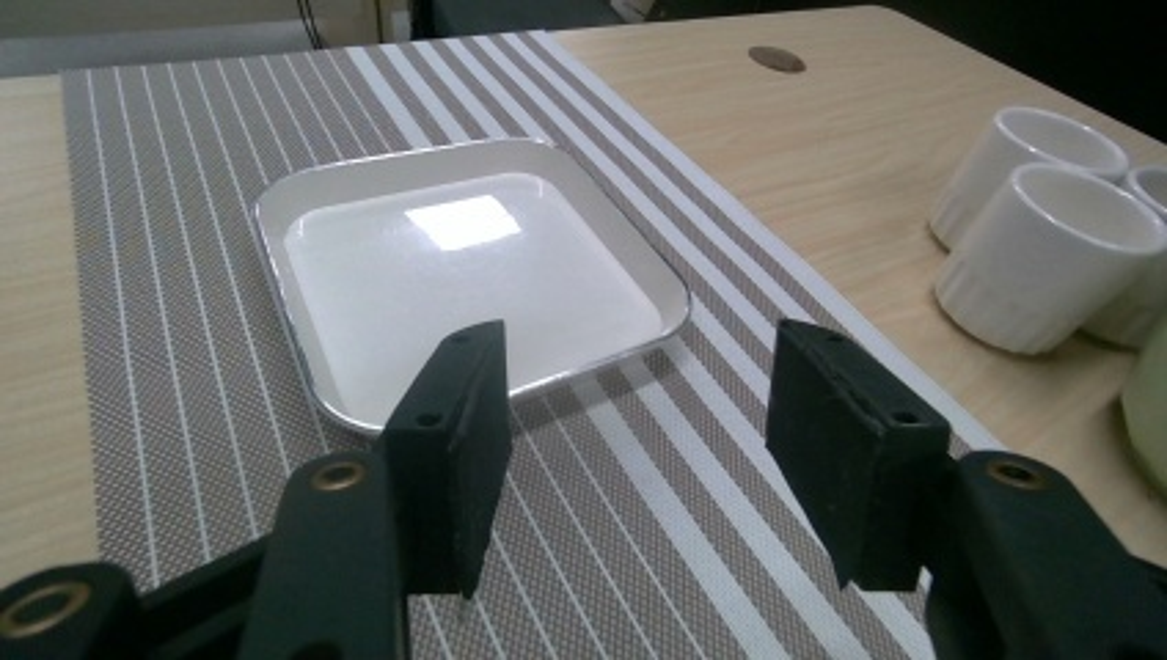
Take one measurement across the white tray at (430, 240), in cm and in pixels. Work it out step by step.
Real size ≈ 15.2 cm
Opposite edges: (287, 315), (631, 227)
Apparent size = √((631 - 287)² + (315 - 227)²) = 355 px
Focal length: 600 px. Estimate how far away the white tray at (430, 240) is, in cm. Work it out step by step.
Distance = focal length × real size / apparent size = 600 × 15.2 / 355 = 25.7 cm
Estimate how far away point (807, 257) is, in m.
0.31
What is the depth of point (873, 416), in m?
0.07
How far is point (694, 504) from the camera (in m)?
0.21
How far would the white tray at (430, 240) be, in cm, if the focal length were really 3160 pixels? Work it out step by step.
Distance = focal length × real size / apparent size = 3160 × 15.2 / 355 = 135.3 cm
